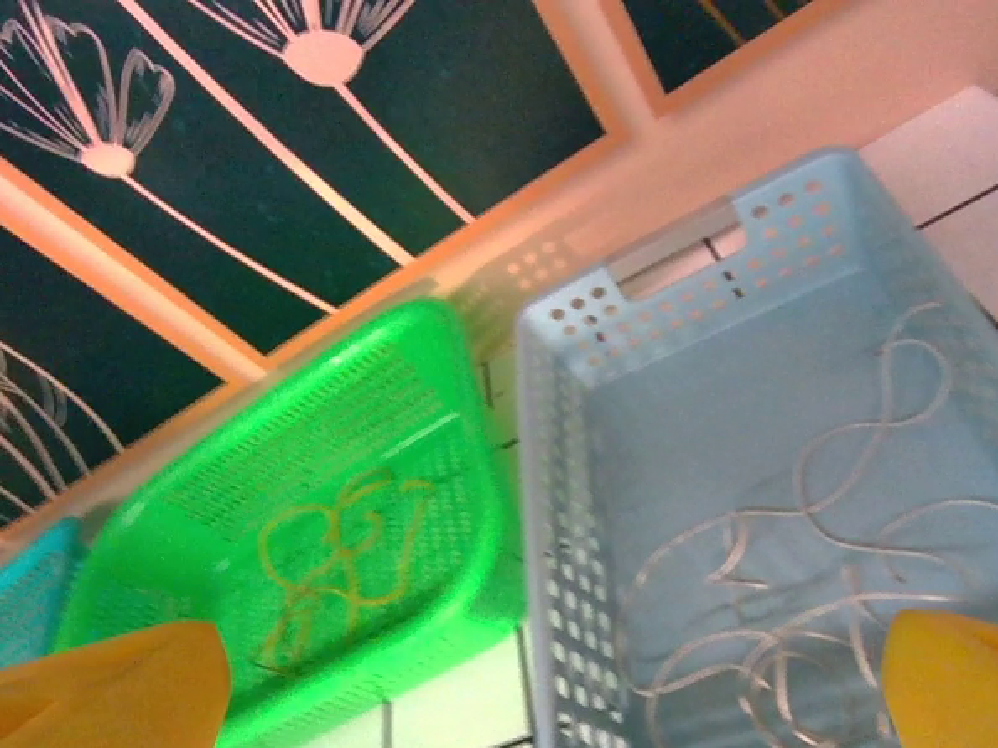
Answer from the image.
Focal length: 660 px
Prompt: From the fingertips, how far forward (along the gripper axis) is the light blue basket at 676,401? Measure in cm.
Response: 30.3 cm in the pointing direction.

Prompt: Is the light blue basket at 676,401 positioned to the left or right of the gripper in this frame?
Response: Right.

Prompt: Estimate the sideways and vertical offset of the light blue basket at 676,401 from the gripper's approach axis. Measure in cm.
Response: You'd move 8.4 cm right and 10.7 cm down.

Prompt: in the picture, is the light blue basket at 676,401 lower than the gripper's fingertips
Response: No.

